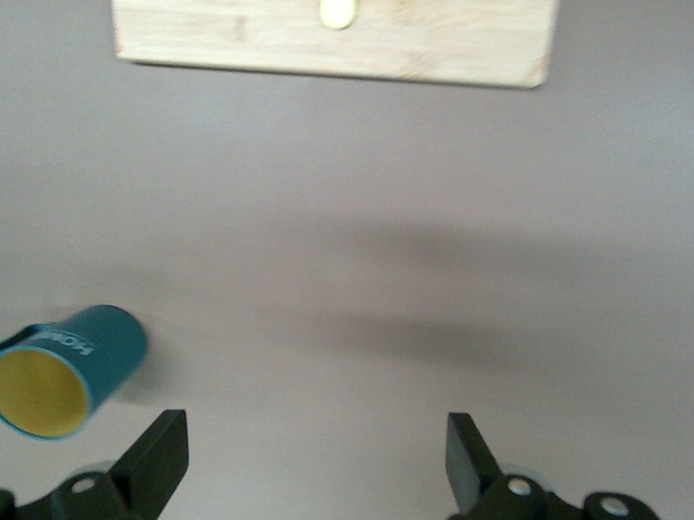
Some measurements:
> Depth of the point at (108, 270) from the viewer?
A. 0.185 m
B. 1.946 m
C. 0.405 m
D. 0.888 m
C
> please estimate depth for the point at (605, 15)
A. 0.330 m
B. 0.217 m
A
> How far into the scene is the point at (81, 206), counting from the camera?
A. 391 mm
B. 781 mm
A
